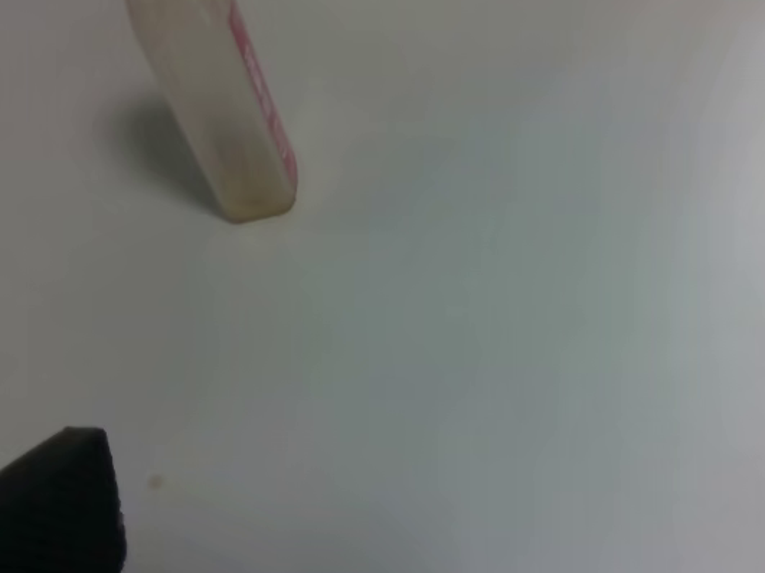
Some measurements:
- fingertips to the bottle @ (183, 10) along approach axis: 24.8 cm
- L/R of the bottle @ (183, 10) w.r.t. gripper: left
